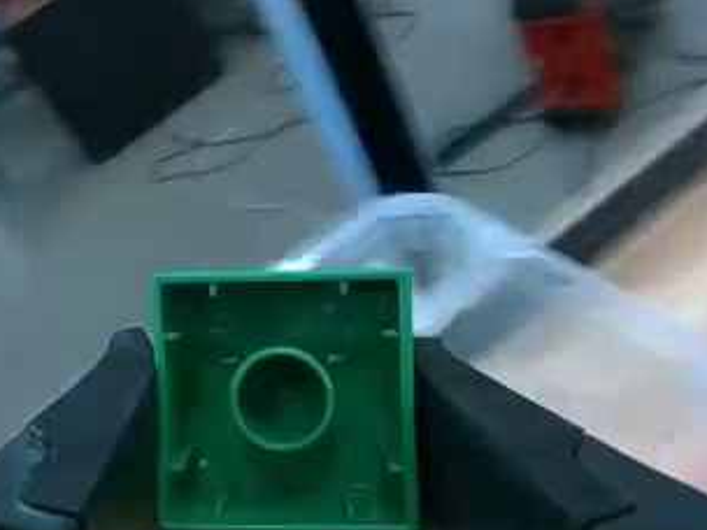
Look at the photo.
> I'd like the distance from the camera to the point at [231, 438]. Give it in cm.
9.6
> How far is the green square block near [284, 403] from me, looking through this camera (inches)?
3.8
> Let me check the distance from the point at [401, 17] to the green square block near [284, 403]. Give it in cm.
250.3
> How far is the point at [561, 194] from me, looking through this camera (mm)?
1654
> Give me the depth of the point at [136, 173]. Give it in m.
2.395
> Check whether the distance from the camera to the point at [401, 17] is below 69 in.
No
